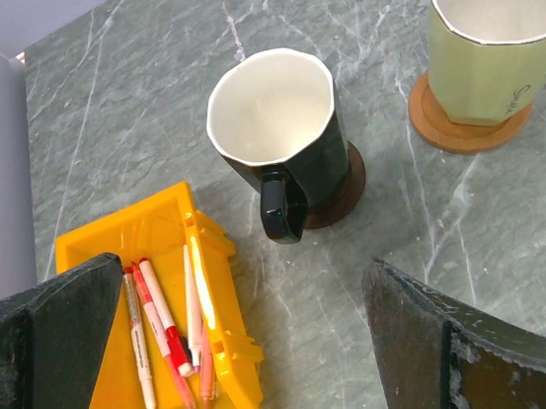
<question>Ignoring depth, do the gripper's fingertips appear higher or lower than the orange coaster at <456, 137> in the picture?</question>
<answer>The gripper's fingertips are lower in the picture.</answer>
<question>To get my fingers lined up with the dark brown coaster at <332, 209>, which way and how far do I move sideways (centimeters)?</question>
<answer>6.6 centimeters right or so.</answer>
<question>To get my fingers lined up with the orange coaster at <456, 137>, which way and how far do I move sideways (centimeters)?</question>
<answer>16.0 centimeters right or so.</answer>
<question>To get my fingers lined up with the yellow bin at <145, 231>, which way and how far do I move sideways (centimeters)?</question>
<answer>8.5 centimeters left or so.</answer>
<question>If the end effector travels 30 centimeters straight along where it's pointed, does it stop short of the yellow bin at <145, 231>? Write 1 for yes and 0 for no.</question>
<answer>0</answer>
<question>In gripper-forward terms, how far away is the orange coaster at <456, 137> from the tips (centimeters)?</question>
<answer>Close to 17.5 centimeters.</answer>
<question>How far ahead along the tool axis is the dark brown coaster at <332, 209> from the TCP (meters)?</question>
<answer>0.139 meters along the approach axis.</answer>
